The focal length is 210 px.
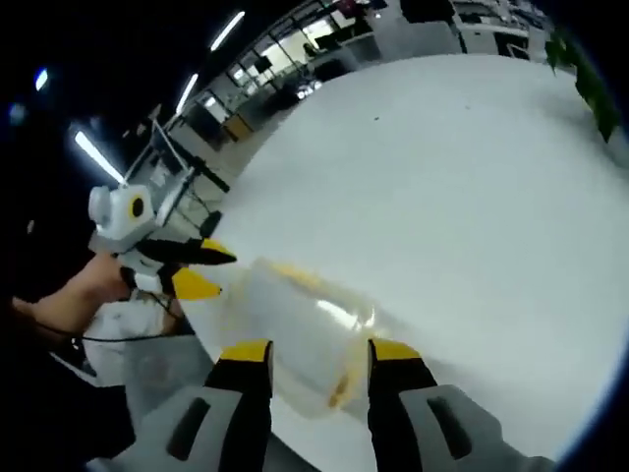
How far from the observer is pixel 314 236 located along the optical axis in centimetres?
31.8

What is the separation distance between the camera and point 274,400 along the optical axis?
0.209 m

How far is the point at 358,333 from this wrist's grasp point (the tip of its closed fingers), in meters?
0.095

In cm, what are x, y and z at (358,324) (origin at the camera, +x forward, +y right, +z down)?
(21.2, 4.4, 8.9)

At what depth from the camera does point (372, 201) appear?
28.8 centimetres

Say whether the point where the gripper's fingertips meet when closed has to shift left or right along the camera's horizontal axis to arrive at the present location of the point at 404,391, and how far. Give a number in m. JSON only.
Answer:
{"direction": "right", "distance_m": 0.019}

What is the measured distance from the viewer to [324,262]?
282 mm

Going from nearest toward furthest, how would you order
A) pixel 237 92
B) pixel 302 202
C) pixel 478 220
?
pixel 478 220
pixel 302 202
pixel 237 92

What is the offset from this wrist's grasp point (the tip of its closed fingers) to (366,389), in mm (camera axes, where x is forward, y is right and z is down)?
(40, 37, 93)

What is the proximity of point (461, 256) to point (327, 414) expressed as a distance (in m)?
0.223

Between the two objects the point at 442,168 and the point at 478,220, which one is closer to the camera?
the point at 478,220

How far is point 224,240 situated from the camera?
1.616 feet

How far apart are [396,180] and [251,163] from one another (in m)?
0.585

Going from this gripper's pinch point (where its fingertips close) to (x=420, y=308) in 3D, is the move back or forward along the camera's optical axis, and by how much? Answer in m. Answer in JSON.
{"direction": "forward", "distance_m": 0.056}

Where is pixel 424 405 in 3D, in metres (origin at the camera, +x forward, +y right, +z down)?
(0.044, 0.033, 0.051)

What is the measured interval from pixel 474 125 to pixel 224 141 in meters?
5.913

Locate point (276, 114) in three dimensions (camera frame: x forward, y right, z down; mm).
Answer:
(4188, -972, -3013)

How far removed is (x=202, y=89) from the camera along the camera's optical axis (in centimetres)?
372.3

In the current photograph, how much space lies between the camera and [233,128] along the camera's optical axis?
4.158 metres

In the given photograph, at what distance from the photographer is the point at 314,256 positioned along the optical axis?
0.298m

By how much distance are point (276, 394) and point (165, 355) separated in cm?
25.3

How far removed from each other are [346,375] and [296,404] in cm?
7.8

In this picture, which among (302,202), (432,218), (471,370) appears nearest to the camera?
(471,370)

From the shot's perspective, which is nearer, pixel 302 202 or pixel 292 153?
pixel 302 202

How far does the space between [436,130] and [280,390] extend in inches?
18.51

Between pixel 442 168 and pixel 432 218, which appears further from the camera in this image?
pixel 442 168

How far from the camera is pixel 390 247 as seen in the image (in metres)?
0.237
